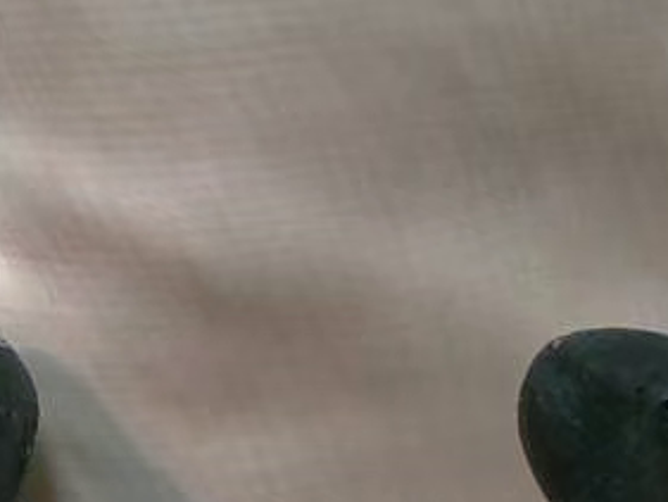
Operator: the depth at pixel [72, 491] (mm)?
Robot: Maybe 106 mm.
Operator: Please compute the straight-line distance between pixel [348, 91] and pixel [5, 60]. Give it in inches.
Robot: Looks like 1.4 in.
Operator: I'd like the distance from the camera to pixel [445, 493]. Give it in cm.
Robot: I'd estimate 12.1 cm.
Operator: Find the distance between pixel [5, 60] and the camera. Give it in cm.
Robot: 9.4 cm.
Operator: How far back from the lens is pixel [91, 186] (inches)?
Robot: Depth: 3.8 in.
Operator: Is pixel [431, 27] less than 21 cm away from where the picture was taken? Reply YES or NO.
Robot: YES
